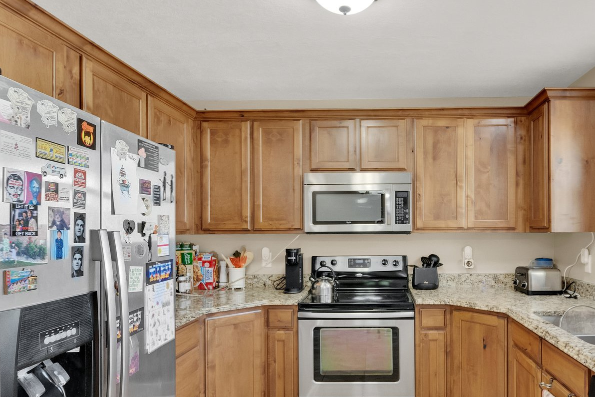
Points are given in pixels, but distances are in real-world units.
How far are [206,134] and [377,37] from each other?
165cm

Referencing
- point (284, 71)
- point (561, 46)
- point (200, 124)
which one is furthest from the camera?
point (200, 124)

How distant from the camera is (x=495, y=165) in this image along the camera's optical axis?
302 centimetres

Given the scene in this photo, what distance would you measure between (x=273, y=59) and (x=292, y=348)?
1854mm

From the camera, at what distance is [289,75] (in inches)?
117

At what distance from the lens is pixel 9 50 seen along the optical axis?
2.01 metres

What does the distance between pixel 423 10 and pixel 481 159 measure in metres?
1.42

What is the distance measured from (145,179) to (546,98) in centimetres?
244

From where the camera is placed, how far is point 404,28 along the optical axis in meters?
2.20

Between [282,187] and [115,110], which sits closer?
[115,110]

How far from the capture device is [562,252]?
2.95 metres

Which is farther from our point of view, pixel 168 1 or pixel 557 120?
pixel 557 120

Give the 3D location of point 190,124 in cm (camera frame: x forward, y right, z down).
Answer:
(342, -76, -53)

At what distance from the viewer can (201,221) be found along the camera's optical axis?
11.3 feet

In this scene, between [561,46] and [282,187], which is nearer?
[561,46]

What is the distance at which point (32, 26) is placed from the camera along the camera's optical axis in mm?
2137

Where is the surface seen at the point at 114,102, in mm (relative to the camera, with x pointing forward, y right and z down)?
(2618, -977, -508)

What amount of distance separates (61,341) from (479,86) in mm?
2913

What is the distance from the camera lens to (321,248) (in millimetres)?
3487

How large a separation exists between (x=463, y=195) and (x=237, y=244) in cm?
191

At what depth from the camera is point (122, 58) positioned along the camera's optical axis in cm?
283

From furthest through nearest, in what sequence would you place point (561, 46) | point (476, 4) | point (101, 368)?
point (561, 46), point (476, 4), point (101, 368)

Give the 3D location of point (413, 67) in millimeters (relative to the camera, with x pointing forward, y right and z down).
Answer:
(2711, 760, -828)
